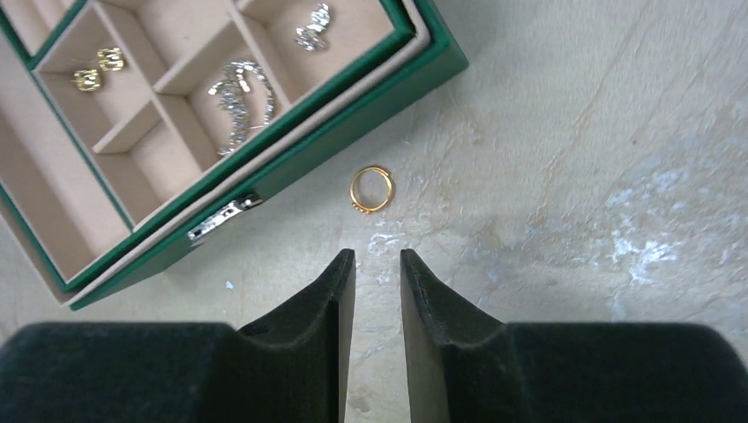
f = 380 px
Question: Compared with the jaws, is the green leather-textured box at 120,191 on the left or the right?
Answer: left

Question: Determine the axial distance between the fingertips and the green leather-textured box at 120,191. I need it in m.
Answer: roughly 0.034 metres

